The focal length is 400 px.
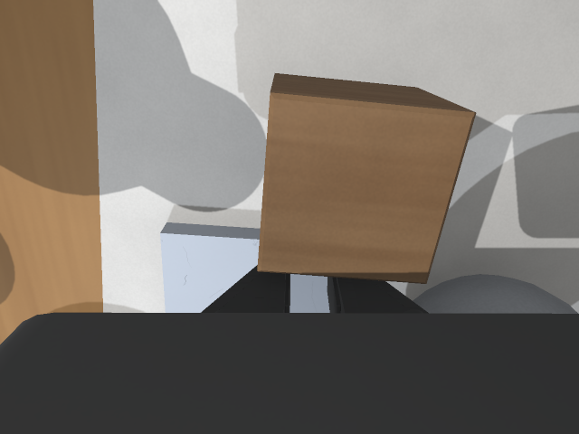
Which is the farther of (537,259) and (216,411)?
(537,259)

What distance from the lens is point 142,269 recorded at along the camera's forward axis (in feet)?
0.49

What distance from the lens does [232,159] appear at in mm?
131

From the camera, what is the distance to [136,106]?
0.12m

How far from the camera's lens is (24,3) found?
0.11 m

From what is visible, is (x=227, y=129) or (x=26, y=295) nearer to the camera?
(x=227, y=129)

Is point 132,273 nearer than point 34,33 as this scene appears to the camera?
No

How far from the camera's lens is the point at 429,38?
11.6 centimetres

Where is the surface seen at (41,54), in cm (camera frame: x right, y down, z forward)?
(-7.3, -4.8, 11.7)

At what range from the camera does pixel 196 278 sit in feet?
0.46

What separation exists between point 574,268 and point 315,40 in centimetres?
12.8

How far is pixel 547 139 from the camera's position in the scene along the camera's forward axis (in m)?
0.13

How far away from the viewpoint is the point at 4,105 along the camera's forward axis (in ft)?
0.40

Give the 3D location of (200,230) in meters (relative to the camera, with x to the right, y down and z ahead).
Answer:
(-0.031, 0.005, 0.137)

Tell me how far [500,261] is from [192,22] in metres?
0.13

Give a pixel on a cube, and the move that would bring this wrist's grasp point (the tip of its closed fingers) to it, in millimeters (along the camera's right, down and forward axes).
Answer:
[357, 178], offset (9, -26, -35)

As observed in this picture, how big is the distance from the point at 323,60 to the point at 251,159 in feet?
0.12

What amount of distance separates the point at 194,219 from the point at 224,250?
0.053ft
